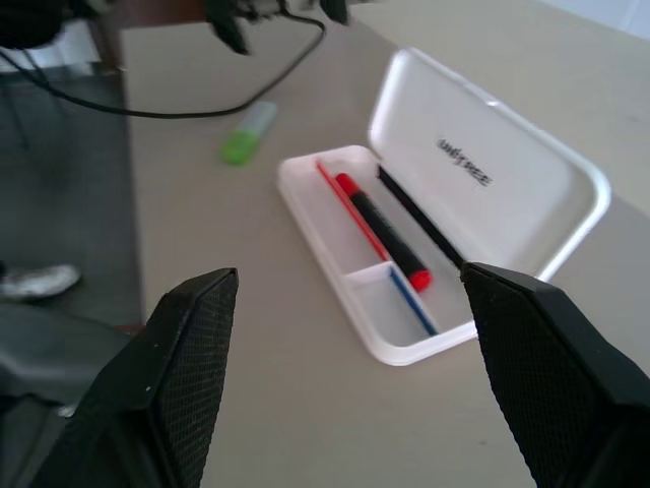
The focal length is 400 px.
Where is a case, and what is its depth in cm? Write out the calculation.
Position in the image: (513, 198)
Edges: (337, 295), (522, 118)
Size in the image = √((522 - 337)² + (295 - 118)²) = 256 px
Real size ≈ 14.8 cm
Distance from the camera = focal length · real size / size in the image = 400 · 14.8 / 256 = 23.1 cm
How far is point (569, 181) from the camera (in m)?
0.202
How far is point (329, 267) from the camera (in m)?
0.265
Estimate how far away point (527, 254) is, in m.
0.230
